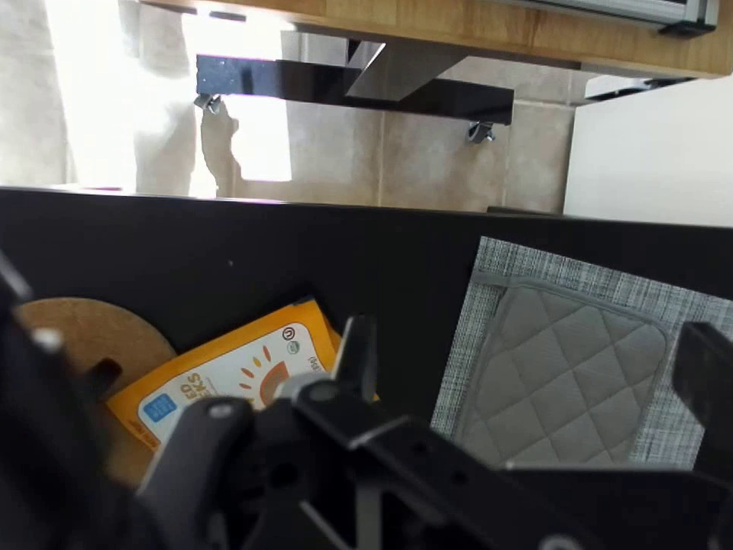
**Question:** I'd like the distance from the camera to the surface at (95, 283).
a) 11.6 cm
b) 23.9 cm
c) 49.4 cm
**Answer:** c) 49.4 cm

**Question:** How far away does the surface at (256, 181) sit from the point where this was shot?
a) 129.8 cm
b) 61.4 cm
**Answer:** a) 129.8 cm

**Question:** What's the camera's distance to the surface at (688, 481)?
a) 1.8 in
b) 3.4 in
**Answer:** b) 3.4 in

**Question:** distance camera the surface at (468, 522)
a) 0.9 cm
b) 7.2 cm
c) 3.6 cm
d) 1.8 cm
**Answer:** b) 7.2 cm

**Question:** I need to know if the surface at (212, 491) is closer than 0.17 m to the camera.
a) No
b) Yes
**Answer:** b) Yes

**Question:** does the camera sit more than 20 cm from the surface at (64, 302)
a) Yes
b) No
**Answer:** a) Yes

